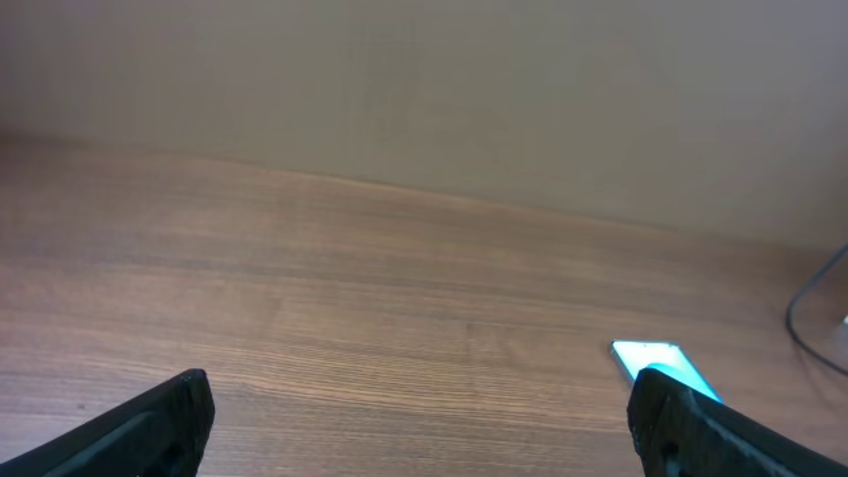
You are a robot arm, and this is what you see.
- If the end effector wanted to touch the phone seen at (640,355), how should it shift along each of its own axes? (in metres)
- 0.192 m to the right / 0.187 m down / 0.225 m forward
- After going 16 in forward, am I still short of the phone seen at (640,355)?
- Nope
